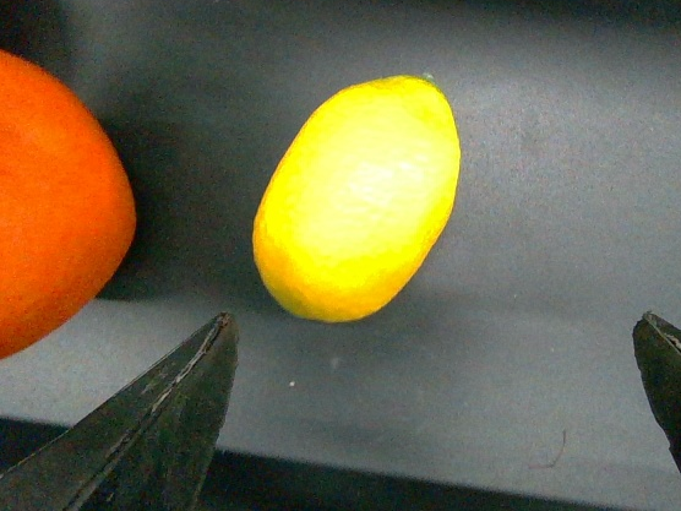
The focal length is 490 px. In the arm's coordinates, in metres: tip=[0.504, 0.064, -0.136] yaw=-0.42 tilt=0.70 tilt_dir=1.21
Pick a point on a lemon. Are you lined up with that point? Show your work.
Lemon: pixel (358, 199)
Going straight down, the gripper lands at: (423, 322)
Offset right in the picture ≈ -0.018 m
Offset up in the picture ≈ 0.033 m
Picture right, in the arm's axes = (cos(yaw), sin(yaw)) = (cos(-0.42), sin(-0.42)) = (0.913, -0.408)
Picture up, in the arm's axes = (-sin(yaw), cos(yaw)) = (0.408, 0.913)
Move = offset right · picture right + offset up · picture up = -0.018 · (0.913, -0.408) + 0.033 · (0.408, 0.913) = (-0.003, 0.037) m
Goal = tip + move = (0.504, 0.064) + (-0.003, 0.037) = (0.501, 0.101) m
Length of the move = √((-0.003)² + 0.037²) = 0.037 m
Lined up (within 0.02 m)? 0.037 ≥ 0.02, so no
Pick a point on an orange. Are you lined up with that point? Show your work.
Orange: pixel (55, 211)
Going straight down, the gripper lands at: (423, 322)
Offset right in the picture ≈ -0.103 m
Offset up in the picture ≈ 0.030 m
Picture right, in the arm's axes = (cos(yaw), sin(yaw)) = (cos(-0.42), sin(-0.42)) = (0.913, -0.408)
Picture up, in the arm's axes = (-sin(yaw), cos(yaw)) = (0.408, 0.913)
Move = offset right · picture right + offset up · picture up = -0.103 · (0.913, -0.408) + 0.030 · (0.408, 0.913) = (-0.082, 0.069) m
Goal = tip + move = (0.504, 0.064) + (-0.082, 0.069) = (0.422, 0.133) m
Length of the move = √((-0.082)² + 0.069²) = 0.107 m
Lined up (within 0.02 m)? 0.107 ≥ 0.02, so no
